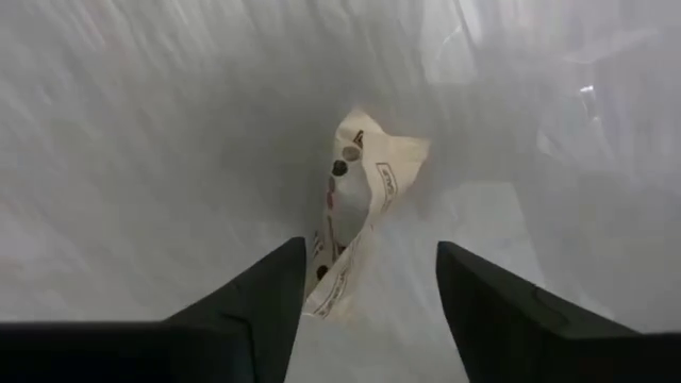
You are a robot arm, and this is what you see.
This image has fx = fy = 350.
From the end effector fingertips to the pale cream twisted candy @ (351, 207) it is 0.8 in.
